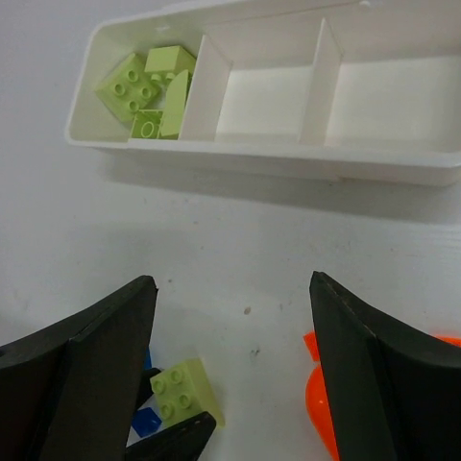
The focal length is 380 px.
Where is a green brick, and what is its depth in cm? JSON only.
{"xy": [182, 391], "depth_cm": 24.8}
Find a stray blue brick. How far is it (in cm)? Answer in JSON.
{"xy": [146, 422], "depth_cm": 26.6}
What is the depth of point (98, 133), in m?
0.302
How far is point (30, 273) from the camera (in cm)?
37.8
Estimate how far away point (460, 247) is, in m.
0.198
